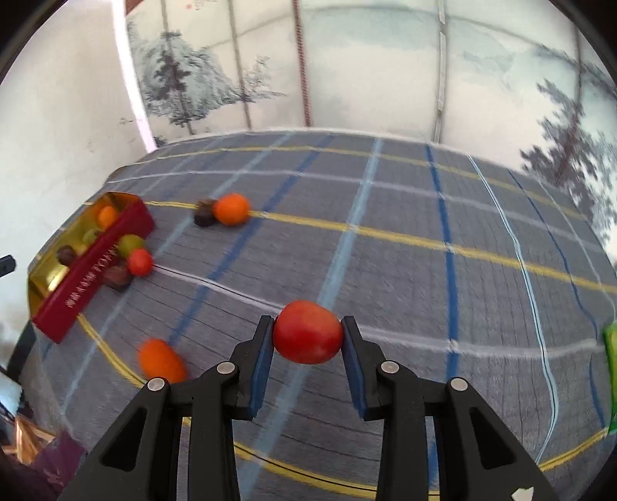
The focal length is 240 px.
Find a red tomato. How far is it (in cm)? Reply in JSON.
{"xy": [307, 334], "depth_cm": 9.6}
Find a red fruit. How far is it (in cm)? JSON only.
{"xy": [140, 261], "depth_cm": 20.8}
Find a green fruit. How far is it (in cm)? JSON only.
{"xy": [129, 242], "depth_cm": 22.3}
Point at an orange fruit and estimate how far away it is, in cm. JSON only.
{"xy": [159, 360], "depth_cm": 12.2}
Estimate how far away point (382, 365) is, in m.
0.073
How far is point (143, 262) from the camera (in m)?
0.210
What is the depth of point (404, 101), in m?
0.624
